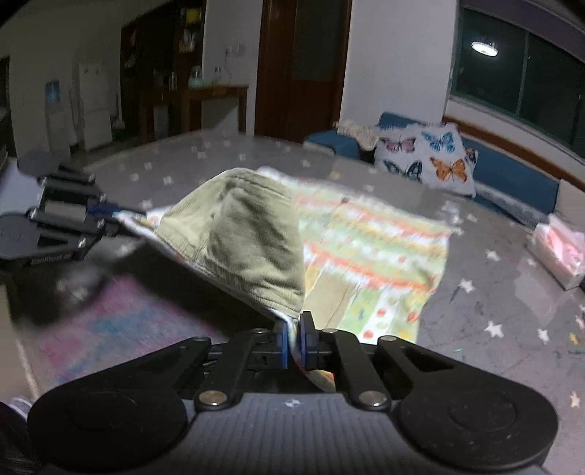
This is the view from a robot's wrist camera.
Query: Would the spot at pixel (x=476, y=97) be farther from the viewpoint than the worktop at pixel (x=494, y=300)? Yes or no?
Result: yes
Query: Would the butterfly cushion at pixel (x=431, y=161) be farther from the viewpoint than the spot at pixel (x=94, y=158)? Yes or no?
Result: no
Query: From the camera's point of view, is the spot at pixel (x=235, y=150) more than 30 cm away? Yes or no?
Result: yes
